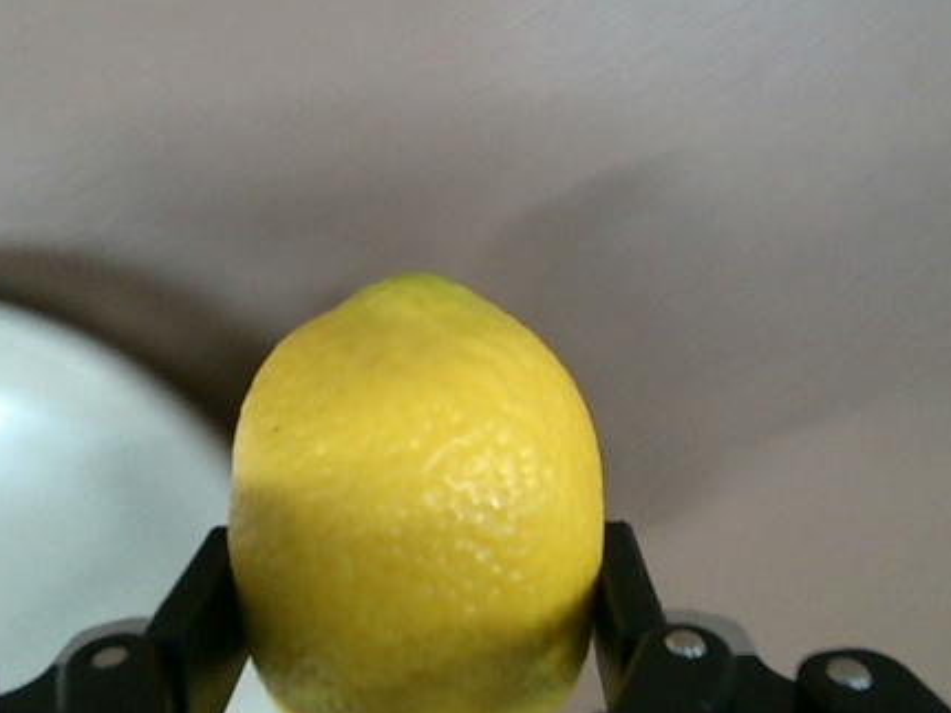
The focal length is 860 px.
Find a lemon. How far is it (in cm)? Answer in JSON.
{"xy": [415, 533], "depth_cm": 11.9}
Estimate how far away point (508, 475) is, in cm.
12.5
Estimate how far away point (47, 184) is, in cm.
21.0
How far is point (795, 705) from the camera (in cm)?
10.5
